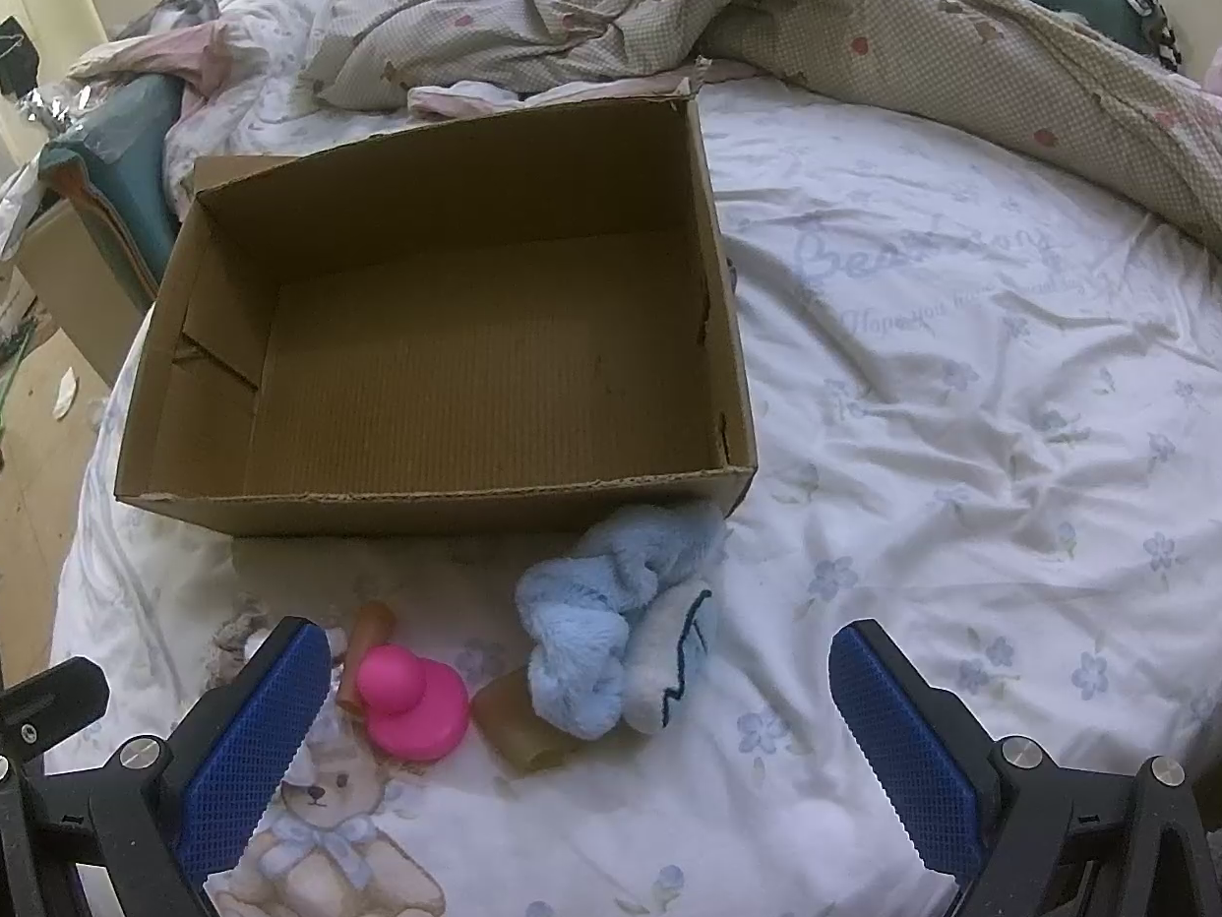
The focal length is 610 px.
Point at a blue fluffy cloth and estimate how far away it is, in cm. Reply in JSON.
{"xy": [584, 604], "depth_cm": 20.2}
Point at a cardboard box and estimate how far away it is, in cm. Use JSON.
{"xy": [480, 324], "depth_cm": 33.5}
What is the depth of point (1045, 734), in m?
0.177
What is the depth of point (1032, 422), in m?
0.265
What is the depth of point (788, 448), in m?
0.296
